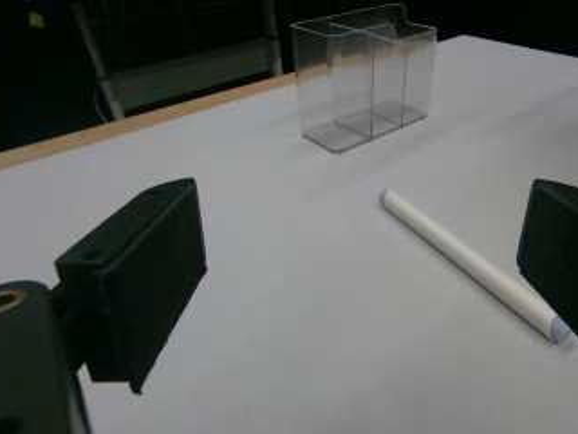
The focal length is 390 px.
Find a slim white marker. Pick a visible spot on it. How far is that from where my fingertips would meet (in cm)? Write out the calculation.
Where the fingertips would meet: pixel (369, 224), depth ~ 11.2 cm
Slim white marker: pixel (521, 301), depth ~ 20.4 cm
Forward = object depth - fingertip depth = 20.4 - 11.2 = 9.2 cm
Right of the fingertips ~ 8.8 cm
Down from the fingertips ~ 4.2 cm
Straight-line distance = sqrt(forward**2 + right**2 + down**2) = sqrt(9.2**2 + 8.8**2 + 4.2**2) = 13.4 cm
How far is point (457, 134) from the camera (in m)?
0.38
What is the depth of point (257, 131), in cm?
41.1
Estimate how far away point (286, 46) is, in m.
2.33
